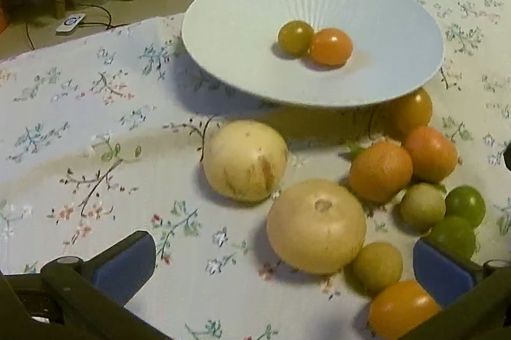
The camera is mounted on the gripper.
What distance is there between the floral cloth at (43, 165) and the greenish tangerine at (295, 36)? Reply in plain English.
Just about 21.8 cm.
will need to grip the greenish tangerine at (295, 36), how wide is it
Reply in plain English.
The greenish tangerine at (295, 36): about 2.8 cm.
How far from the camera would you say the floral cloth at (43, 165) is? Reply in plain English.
24.5 cm from the camera.
